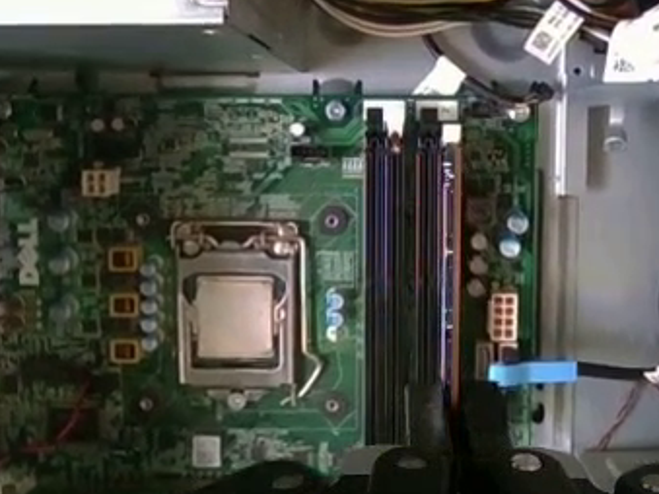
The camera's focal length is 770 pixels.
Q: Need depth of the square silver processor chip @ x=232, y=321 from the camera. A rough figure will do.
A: Approximately 30 centimeters.
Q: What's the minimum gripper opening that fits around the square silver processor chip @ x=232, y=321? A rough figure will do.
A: That'd be about 3 centimeters.
